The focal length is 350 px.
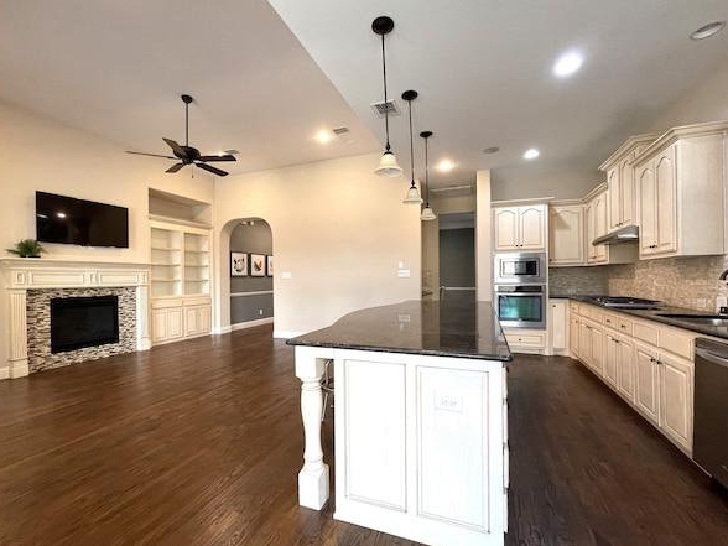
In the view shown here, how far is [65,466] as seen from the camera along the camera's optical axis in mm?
2246

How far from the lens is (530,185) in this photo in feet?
18.1

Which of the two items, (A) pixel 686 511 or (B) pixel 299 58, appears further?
(B) pixel 299 58

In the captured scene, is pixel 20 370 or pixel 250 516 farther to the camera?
pixel 20 370

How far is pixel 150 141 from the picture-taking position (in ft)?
17.5

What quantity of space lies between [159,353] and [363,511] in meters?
4.84

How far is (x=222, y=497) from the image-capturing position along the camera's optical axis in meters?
1.94

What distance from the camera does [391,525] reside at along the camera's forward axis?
169 cm

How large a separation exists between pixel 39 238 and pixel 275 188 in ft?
11.7

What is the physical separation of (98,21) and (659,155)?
481 centimetres

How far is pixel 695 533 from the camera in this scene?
168cm

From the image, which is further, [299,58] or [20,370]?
[20,370]

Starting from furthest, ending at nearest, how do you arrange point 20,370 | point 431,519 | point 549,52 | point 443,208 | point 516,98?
1. point 443,208
2. point 20,370
3. point 516,98
4. point 549,52
5. point 431,519

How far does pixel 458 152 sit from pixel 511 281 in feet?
6.44

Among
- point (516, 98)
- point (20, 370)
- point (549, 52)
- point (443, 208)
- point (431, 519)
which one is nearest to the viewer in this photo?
point (431, 519)

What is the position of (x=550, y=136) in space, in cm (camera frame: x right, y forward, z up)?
(205, 392, 150)

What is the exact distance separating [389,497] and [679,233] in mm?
2927

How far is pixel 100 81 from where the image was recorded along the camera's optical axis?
12.3 ft

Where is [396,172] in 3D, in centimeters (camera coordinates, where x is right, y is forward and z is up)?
(27, 296, 84)

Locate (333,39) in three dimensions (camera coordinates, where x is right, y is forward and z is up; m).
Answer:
(-0.20, 2.31, 1.52)

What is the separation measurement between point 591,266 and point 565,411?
2.92 meters

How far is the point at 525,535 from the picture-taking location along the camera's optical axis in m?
1.67

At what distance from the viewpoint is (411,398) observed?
1641 millimetres
